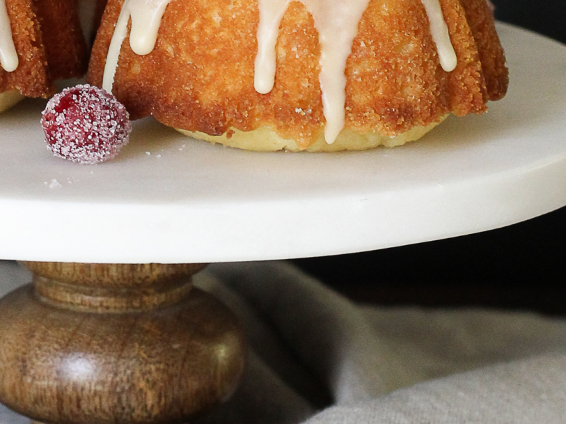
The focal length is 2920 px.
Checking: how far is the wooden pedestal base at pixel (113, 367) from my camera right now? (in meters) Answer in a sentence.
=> In this image, the depth of the wooden pedestal base at pixel (113, 367) is roughly 0.776 meters.
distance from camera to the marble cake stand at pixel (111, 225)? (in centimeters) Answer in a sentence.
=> Along the camera's viewing axis, the marble cake stand at pixel (111, 225) is 69.3 centimeters out.
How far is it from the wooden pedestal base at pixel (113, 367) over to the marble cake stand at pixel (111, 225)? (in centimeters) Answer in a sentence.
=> Between the wooden pedestal base at pixel (113, 367) and the marble cake stand at pixel (111, 225), the distance is 9.3 centimeters.
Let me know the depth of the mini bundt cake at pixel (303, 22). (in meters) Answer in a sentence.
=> Seen from the camera, the mini bundt cake at pixel (303, 22) lies at a depth of 0.733 meters.
